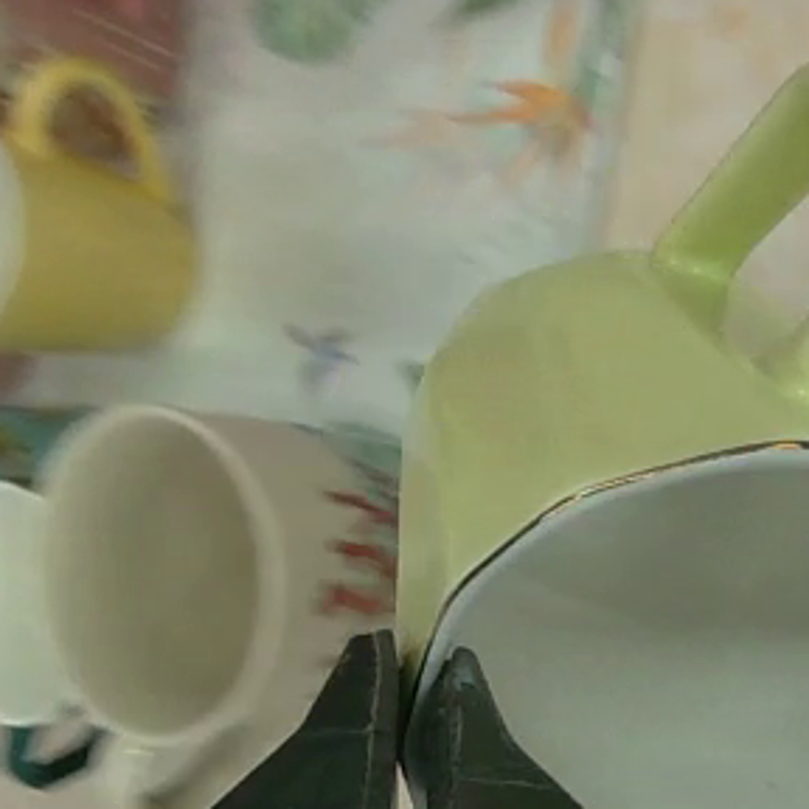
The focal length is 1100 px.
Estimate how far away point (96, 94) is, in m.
0.388
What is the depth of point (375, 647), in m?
0.143
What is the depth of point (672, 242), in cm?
17.9
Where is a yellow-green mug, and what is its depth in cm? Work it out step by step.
Location: (12, 245)
Edge pixels: (33, 71), (33, 349)
Size in the image = 349 − 71 = 278 px
Physical size ≈ 9.8 cm
Distance from the camera = focal length × physical size / size in the image = 1100 × 9.8 / 278 = 38.8 cm
